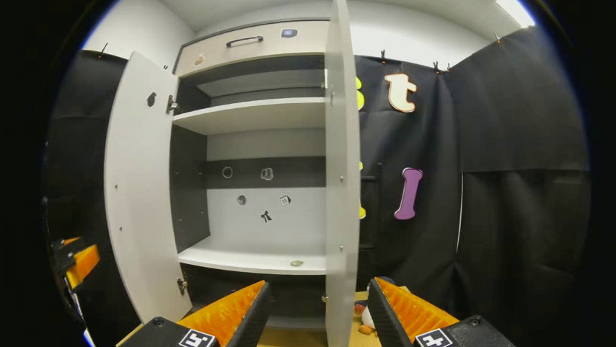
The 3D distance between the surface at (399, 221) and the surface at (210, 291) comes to 953 mm.
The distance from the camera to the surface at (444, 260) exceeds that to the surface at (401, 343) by 929 mm.
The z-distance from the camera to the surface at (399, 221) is 1022 mm.
